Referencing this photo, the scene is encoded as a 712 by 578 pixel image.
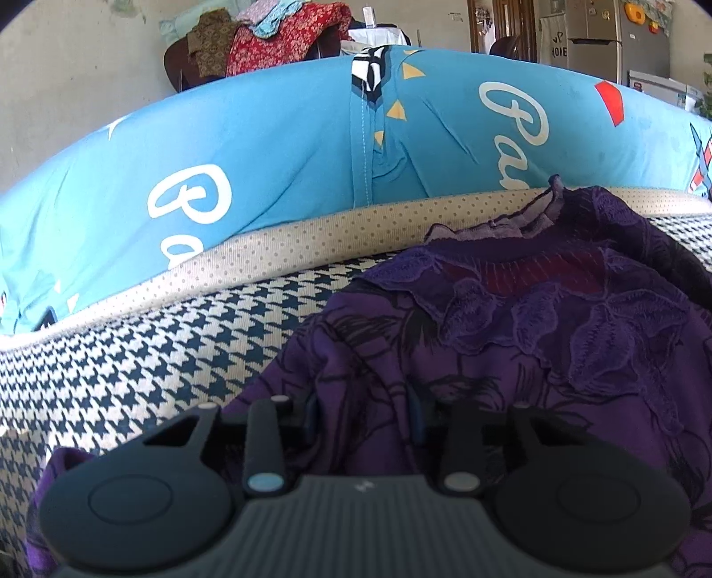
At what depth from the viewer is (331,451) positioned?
3.90 inches

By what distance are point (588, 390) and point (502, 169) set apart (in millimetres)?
224

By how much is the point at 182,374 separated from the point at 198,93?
0.24 metres

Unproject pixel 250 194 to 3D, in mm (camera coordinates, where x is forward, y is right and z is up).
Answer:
(249, -92, 93)

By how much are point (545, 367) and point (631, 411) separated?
0.187 ft

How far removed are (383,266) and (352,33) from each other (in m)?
1.46

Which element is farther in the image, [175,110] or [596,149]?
[596,149]

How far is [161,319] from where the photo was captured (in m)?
0.24

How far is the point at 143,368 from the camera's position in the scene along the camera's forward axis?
0.20m

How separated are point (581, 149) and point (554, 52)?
9.268ft

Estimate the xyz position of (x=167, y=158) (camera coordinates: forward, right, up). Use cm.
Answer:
(22.8, -16.8, 12.8)

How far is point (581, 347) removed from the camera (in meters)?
0.16

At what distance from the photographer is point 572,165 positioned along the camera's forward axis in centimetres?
28.3

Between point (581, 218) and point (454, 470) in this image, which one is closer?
point (454, 470)

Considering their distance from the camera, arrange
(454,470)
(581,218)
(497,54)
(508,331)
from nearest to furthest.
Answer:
(454,470)
(508,331)
(581,218)
(497,54)

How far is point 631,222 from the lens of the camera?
0.19 metres

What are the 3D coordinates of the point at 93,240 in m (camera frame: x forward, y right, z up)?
(0.231, -0.254, 0.063)

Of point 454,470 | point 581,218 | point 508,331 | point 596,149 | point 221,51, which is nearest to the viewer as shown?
point 454,470

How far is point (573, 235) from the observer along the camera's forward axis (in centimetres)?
22.1

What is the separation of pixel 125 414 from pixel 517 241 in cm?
30.5

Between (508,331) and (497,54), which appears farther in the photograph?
(497,54)

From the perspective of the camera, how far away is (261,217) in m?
0.26

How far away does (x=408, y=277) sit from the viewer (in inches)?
7.61
